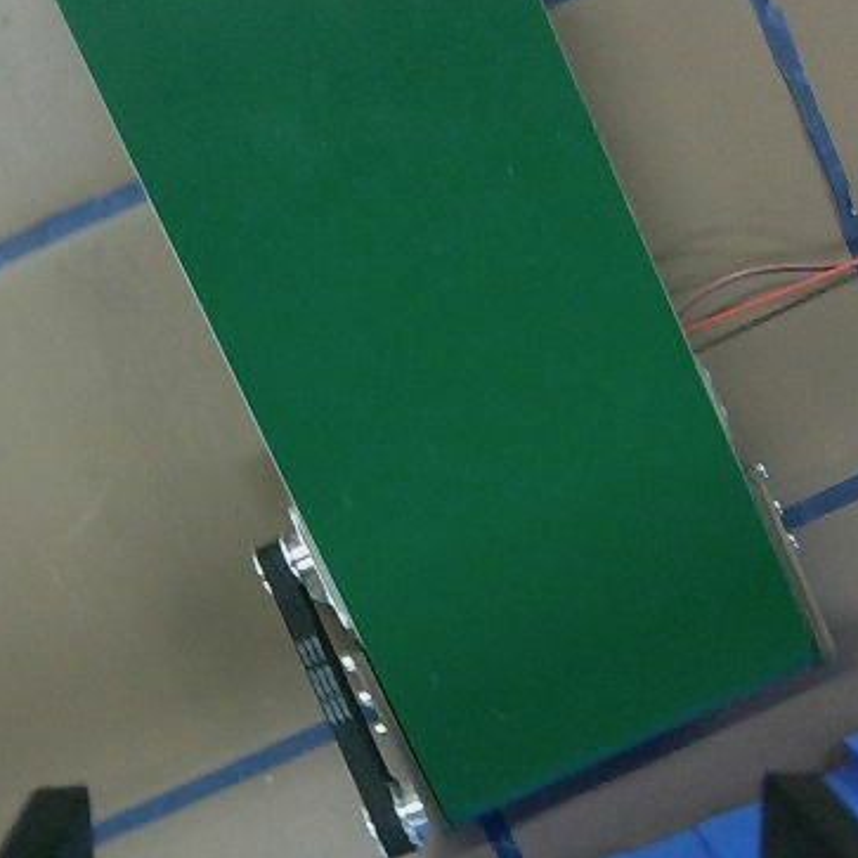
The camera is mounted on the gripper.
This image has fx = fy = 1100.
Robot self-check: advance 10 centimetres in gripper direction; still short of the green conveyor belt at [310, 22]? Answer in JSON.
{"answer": true}
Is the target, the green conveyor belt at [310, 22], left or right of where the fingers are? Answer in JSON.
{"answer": "left"}
